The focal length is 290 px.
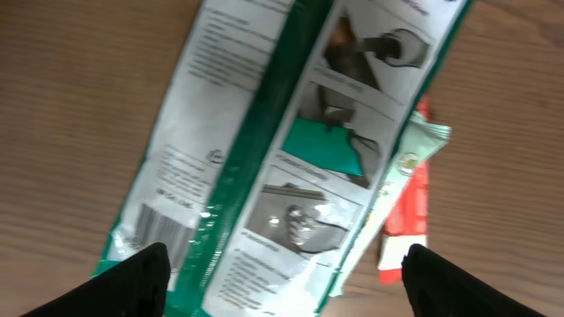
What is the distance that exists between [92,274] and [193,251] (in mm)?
80

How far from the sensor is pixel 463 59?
7.04 inches

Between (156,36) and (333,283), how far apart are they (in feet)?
0.574

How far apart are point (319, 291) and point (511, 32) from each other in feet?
0.649

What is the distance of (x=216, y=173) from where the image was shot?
0.156m

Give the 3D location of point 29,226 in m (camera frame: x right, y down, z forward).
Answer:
(-0.161, 0.043, 0.179)

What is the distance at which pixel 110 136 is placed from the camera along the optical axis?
174 millimetres

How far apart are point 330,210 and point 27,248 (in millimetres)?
193

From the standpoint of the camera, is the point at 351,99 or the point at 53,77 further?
the point at 53,77

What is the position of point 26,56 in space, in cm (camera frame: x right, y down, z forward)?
(-15.0, -6.0, 16.5)

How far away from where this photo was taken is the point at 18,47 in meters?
0.165

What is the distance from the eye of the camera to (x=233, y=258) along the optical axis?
15.9 cm

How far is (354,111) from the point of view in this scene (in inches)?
5.63

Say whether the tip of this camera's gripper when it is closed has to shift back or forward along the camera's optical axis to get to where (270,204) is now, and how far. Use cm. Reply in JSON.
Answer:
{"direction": "forward", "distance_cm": 5.7}

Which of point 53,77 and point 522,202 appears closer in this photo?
point 53,77

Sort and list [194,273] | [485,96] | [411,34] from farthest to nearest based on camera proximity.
[485,96] → [194,273] → [411,34]

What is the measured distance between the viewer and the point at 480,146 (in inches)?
7.37

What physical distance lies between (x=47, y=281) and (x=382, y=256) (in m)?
0.218

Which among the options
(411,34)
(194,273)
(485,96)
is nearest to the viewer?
(411,34)

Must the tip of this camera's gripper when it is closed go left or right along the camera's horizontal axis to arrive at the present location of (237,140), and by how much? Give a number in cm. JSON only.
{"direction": "left", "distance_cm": 2.4}

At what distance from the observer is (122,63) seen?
16.8 centimetres

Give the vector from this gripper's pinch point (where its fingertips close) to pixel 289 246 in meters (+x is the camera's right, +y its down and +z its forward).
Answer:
(0.004, 0.014, 0.058)

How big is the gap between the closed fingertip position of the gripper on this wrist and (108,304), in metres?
0.049

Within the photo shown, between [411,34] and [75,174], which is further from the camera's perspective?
[75,174]

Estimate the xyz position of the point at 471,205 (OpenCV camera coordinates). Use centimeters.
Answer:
(12.7, 3.2, 19.2)

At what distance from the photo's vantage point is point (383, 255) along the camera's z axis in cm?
18.4

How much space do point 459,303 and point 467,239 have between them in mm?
156
